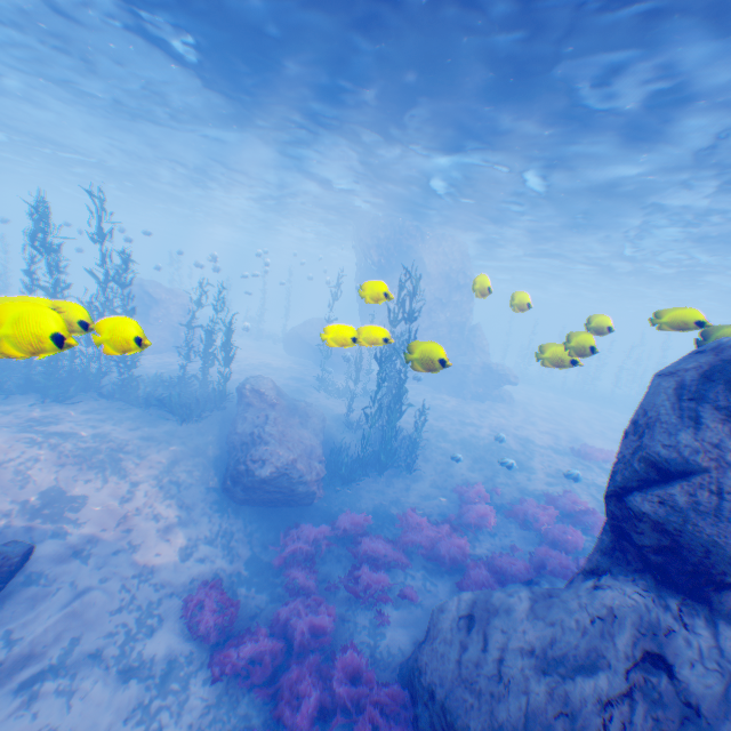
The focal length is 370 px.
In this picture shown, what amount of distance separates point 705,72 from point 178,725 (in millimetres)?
17973

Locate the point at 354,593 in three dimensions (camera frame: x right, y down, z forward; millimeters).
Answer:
(-298, 6264, 10047)

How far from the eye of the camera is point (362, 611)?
9742mm

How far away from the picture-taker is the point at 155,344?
2422 centimetres

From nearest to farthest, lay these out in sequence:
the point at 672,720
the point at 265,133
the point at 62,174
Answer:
the point at 672,720 < the point at 265,133 < the point at 62,174

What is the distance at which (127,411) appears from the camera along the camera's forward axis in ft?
47.5

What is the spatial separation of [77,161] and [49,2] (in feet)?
80.4

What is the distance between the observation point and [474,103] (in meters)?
11.7

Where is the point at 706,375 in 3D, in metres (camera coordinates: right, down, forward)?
(4.98, 0.14, 5.34)

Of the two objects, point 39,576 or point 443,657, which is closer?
point 443,657

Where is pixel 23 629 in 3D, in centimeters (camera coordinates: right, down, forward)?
(-660, 510, 705)

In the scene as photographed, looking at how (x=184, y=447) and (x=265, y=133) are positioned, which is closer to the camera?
(x=184, y=447)

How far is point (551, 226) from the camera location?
76.1 feet

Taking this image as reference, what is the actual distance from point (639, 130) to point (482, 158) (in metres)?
5.55

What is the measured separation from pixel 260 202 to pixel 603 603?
34.6m

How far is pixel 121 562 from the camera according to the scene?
348 inches

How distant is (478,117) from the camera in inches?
490

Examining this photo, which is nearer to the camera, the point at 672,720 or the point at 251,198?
the point at 672,720

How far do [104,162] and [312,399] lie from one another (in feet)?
84.6

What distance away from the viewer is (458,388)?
96.3 feet

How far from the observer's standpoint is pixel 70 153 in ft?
90.6

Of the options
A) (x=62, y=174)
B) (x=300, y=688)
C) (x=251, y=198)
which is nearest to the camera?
(x=300, y=688)

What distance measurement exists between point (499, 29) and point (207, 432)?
15.3 meters
